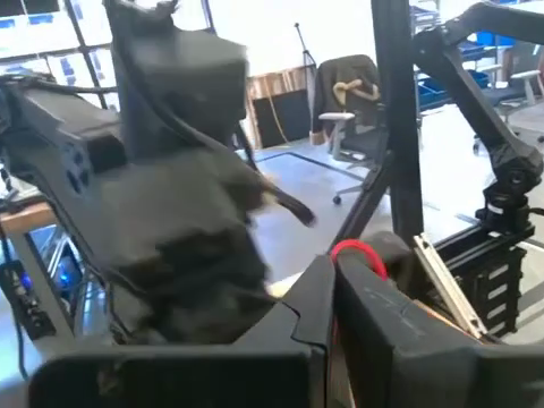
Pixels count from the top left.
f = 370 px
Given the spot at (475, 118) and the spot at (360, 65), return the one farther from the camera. spot at (360, 65)
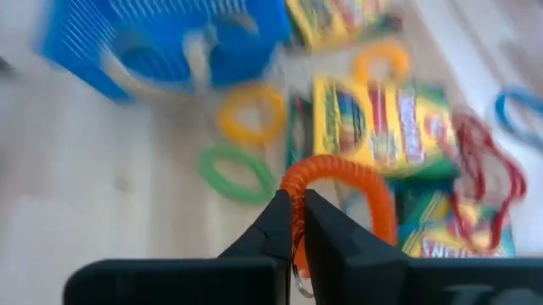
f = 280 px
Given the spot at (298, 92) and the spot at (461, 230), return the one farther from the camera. spot at (298, 92)
